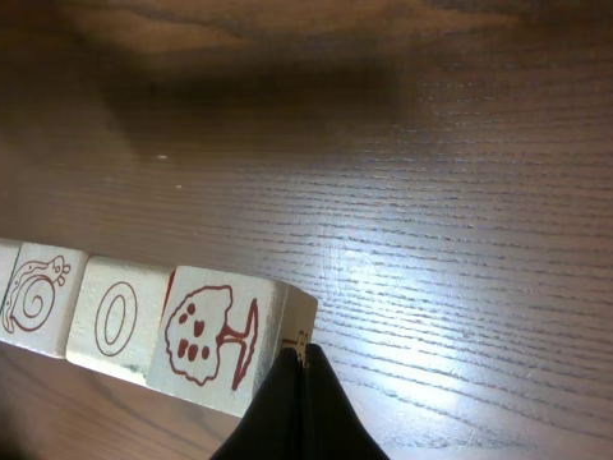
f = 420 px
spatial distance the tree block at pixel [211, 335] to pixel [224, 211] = 12.4 cm
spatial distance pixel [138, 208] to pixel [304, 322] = 16.5 cm
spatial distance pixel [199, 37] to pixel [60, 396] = 30.8 cm
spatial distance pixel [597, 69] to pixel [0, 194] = 33.5 cm
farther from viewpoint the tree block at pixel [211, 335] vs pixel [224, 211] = Pixel [224, 211]
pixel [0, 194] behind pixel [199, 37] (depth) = 8.7 cm
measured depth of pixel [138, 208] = 23.2 cm
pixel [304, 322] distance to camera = 10.3 cm
